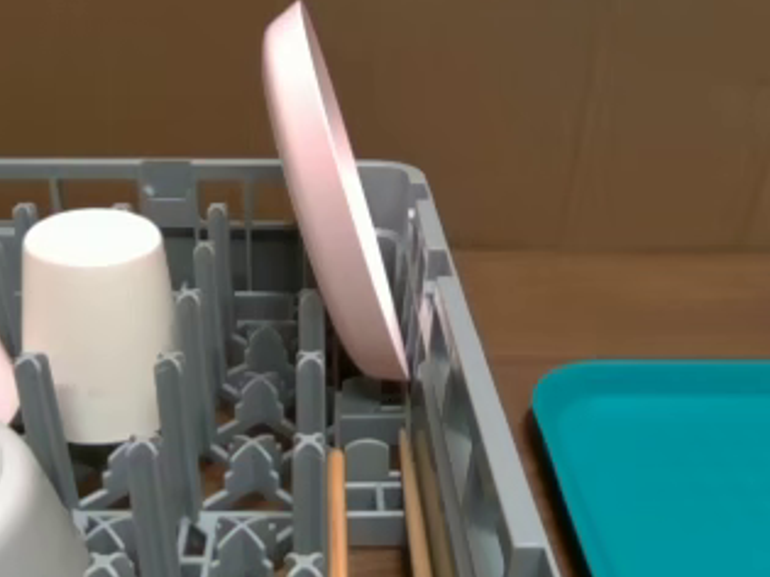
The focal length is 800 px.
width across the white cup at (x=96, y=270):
62 mm.
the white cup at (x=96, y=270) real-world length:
100 mm.
